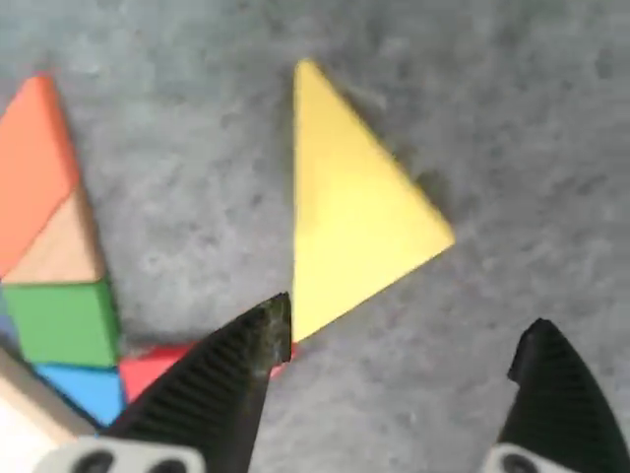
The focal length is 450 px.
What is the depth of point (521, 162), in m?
0.134
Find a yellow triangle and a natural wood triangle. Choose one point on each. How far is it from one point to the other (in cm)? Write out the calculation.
Yellow triangle: pixel (368, 227), depth ≈ 14.2 cm
Natural wood triangle: pixel (64, 255), depth ≈ 15.8 cm
Gap in the image plane ≈ 10.5 cm
Depth gap = 15.8 - 14.2 = 1.6 cm
Total distance = sqrt(gap in the image plane^2 + depth gap^2) = sqrt(10.5^2 + 1.6^2) = 10.6 cm
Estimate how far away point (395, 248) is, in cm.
14.3
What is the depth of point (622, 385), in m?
0.165
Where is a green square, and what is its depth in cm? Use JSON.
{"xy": [66, 324], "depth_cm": 17.0}
